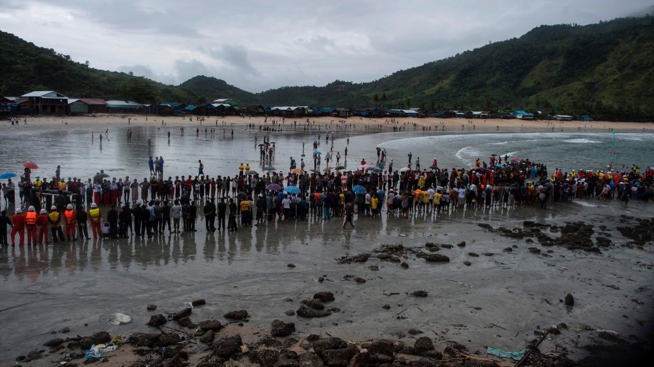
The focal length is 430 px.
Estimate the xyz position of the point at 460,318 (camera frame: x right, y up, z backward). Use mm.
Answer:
(2890, -2940, -9367)

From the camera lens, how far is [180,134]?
5428 cm

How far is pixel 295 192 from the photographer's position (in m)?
17.0

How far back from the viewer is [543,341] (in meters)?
8.65

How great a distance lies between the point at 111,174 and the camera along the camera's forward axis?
2477 cm

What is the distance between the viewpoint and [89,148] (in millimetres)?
36531

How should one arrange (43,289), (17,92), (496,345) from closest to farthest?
1. (496,345)
2. (43,289)
3. (17,92)

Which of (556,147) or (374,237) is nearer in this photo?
(374,237)

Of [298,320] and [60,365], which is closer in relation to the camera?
[60,365]

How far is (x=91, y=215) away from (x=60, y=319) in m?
5.38

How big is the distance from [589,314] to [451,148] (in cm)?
4546

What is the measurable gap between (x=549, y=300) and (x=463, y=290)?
2077 mm

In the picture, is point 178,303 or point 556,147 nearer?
point 178,303

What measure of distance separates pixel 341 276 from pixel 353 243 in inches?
129

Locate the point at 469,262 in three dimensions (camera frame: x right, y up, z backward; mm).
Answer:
(4242, -2361, -12859)

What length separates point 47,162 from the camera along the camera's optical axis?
28.0 m

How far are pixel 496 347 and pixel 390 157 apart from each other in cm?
3133

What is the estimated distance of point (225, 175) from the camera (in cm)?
2614

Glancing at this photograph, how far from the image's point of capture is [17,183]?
21344 mm

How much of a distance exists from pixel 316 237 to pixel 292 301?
17.2 feet

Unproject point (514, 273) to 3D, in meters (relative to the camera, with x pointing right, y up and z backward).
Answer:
(5.36, -2.58, -12.36)

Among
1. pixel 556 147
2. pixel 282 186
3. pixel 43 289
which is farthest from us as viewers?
pixel 556 147

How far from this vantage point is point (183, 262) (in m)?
12.1
